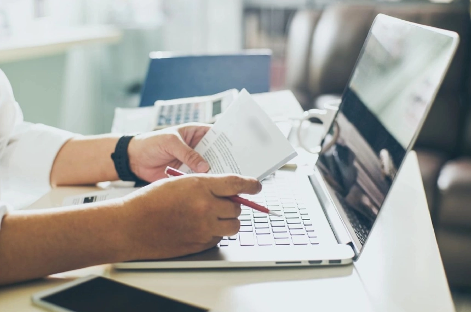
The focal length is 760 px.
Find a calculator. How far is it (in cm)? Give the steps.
Location: (193, 108)
Edge pixels: (156, 117), (236, 95)
Size in the image = √((236 - 156)² + (117 - 95)²) = 83 px
Actual size ≈ 15.0 cm
Distance = focal length × actual size / size in the image = 760 × 15.0 / 83 = 137.3 cm
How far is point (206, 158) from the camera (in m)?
1.08
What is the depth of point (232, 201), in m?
0.90
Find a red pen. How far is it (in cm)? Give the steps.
Location: (233, 198)
Edge pixels: (165, 169), (280, 216)
Size in the image = √((280 - 165)² + (216 - 169)²) = 124 px
Actual size ≈ 14.7 cm
Distance = focal length × actual size / size in the image = 760 × 14.7 / 124 = 90.1 cm
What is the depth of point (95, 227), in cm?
87.3
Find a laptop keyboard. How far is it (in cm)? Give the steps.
Location: (275, 225)
Edge pixels: (218, 244), (305, 204)
Size in the image = √((305 - 218)² + (244 - 204)²) = 96 px
Actual size ≈ 12.3 cm
Distance = focal length × actual size / size in the image = 760 × 12.3 / 96 = 97.4 cm
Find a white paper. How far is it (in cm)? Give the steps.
Location: (244, 142)
Edge pixels: (195, 147), (288, 142)
Size in the image = √((288 - 195)² + (147 - 142)²) = 93 px
Actual size ≈ 12.4 cm
Distance = focal length × actual size / size in the image = 760 × 12.4 / 93 = 101.3 cm
